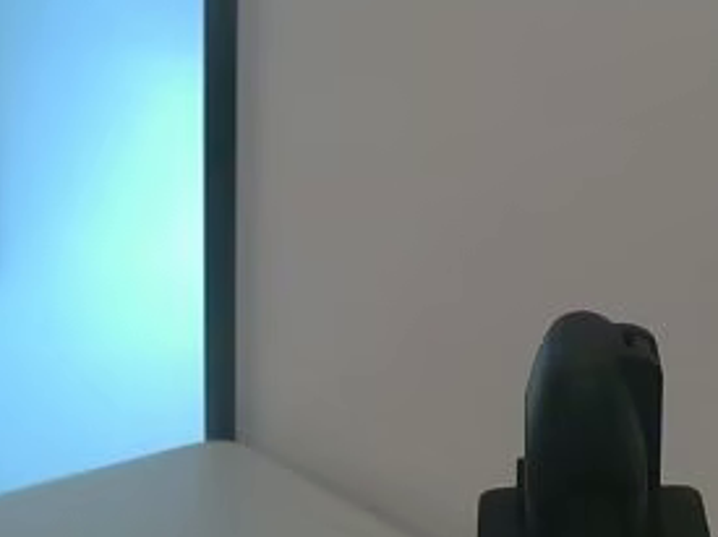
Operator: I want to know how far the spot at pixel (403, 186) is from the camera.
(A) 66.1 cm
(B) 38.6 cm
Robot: A
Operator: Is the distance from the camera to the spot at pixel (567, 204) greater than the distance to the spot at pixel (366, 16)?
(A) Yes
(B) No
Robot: B
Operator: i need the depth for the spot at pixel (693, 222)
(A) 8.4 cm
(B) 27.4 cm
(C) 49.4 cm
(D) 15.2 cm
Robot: C
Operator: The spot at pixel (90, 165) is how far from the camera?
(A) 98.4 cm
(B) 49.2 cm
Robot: A
